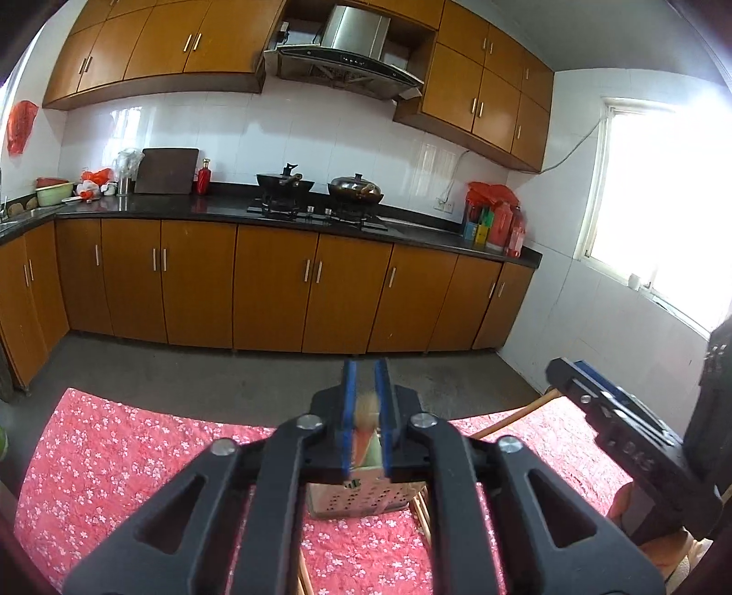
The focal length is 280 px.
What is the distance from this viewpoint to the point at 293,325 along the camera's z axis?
56.66 inches

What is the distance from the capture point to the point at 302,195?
1403 mm

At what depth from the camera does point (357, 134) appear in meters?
1.612

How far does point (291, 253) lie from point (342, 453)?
126.9 cm

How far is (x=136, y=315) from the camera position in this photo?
44.00 inches

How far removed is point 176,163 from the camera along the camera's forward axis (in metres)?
1.288

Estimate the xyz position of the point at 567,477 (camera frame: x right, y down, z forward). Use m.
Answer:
(0.387, 0.341, 0.350)

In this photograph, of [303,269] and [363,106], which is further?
[363,106]

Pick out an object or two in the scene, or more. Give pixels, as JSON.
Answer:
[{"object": "blurred chopstick", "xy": [366, 428]}]

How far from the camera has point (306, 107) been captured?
144.4 cm

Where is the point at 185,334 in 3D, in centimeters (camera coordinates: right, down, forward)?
(-94.4, 18.6, 126.1)

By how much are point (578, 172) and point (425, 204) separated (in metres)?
1.202

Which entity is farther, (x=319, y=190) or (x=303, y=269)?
(x=319, y=190)

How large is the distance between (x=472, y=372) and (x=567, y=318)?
0.768 m

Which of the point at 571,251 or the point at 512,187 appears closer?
the point at 571,251

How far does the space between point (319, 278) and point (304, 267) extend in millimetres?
92

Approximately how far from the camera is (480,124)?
1.428m

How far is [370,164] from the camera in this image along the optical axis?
172.6 cm
